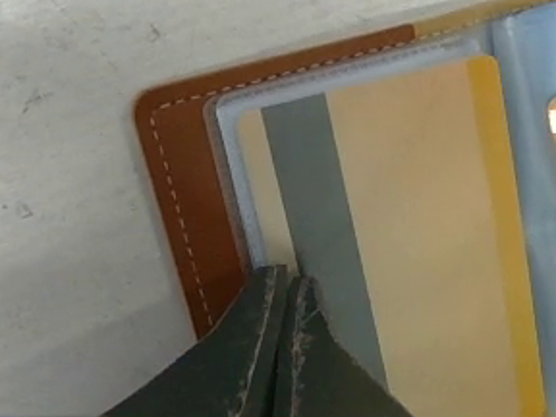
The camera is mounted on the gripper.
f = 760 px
Question: Looking at this photo, would you say the point at (350,99) is nearer to the camera than the point at (350,379)?
Answer: Nope

Question: How far away from the viewer does the point at (155,78) sit? Answer in centimetres. No need to be exact. Just the number.
Answer: 14

Question: Estimate the distance between the camera and the point at (215,304). Answer in centimetres. No need to be exact. Just the number.
Answer: 15

Question: Along the viewing direction, how far away is the point at (172,398)? Answer in centimetres. No need to be exact. Just the number.
Answer: 9

Question: Estimate, in the real 3D scene, the distance from the point at (350,99) to the point at (155,78). Answer in centimetres. No need to be exact. Just the number.
Answer: 4

Question: Work out how far the point at (172,398) is from the point at (350,379). Answer in centimetres. No need to be exact. Just the number.
Answer: 2

